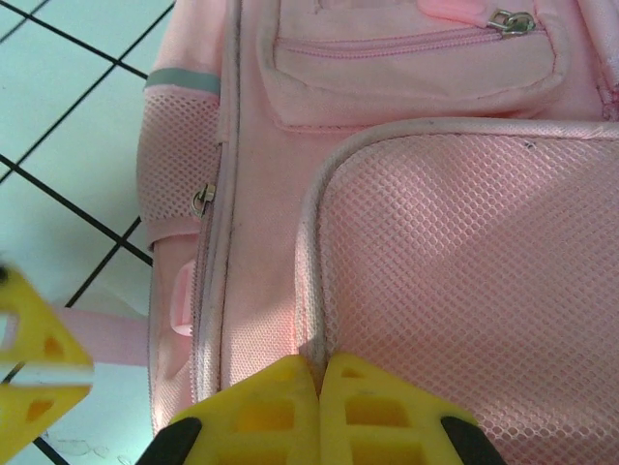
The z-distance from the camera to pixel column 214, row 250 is 132 millimetres.
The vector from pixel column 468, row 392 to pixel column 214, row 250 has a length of 88 millimetres.
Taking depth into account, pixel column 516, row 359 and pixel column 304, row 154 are 91 millimetres apart.
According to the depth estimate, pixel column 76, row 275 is 216 millimetres from the camera.
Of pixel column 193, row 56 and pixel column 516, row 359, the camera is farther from pixel column 193, row 56.
